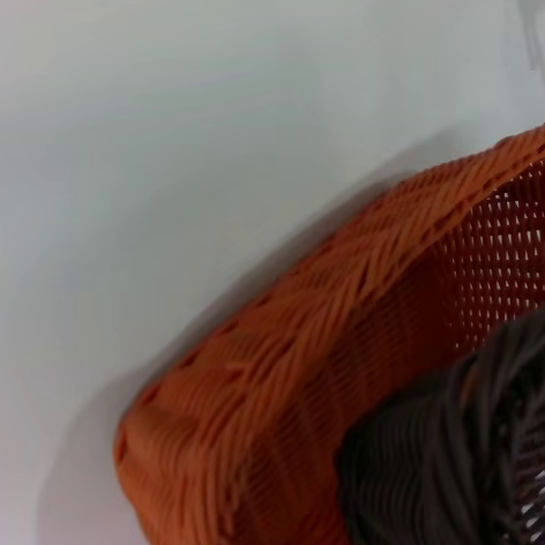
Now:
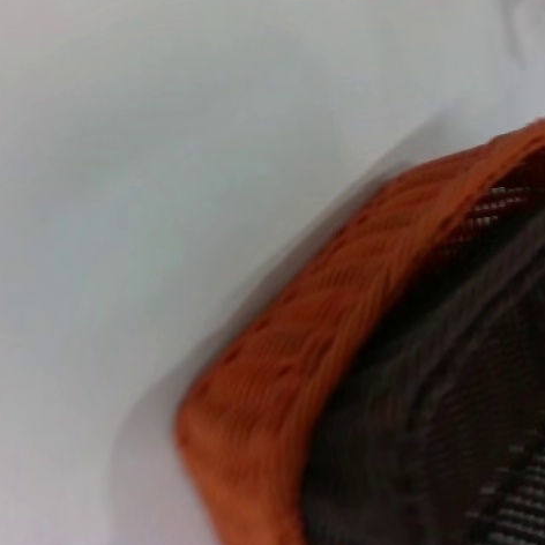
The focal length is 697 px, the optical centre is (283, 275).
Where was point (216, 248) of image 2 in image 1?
[178, 239]
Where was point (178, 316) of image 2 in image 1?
[126, 311]
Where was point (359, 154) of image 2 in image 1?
[357, 154]
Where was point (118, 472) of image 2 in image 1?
[40, 487]
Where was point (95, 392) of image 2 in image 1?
[14, 388]
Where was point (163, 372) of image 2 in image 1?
[104, 374]
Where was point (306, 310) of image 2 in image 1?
[273, 312]
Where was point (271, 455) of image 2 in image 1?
[199, 472]
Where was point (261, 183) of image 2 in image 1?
[237, 171]
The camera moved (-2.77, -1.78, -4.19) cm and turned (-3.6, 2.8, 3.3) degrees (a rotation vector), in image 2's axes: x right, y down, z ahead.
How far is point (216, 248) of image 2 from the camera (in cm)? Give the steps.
Same point in image 1: (178, 239)
Lens distortion: small
With the camera's turn undone = (178, 239) rotated by (3.6, -2.8, -3.3) degrees = (139, 202)
Shift in x = 139 − 216 = -77 px
Pixels from centre = 139 − 283 = -144 px
Depth = (focal length × move right − pixels from centre × move ahead) ÷ shift = (697 × (-2.77) − (-144) × (-4.19)) ÷ (-77) = (-1930.69 − 603.36) ÷ (-77) = -2534.05 ÷ (-77) = 32.9 cm
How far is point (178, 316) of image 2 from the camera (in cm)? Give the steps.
Same point in image 1: (126, 311)
Lens distortion: small
With the camera's turn undone = (126, 311) rotated by (3.6, -2.8, -3.3) degrees = (91, 277)
Shift in x = 91 − 178 = -87 px
Pixels from centre = 91 − 283 = -192 px
Depth = (focal length × move right − pixels from centre × move ahead) ÷ shift = (697 × (-2.77) − (-192) × (-4.19)) ÷ (-87) = (-1930.69 − 804.48) ÷ (-87) = -2735.17 ÷ (-87) = 31.4 cm
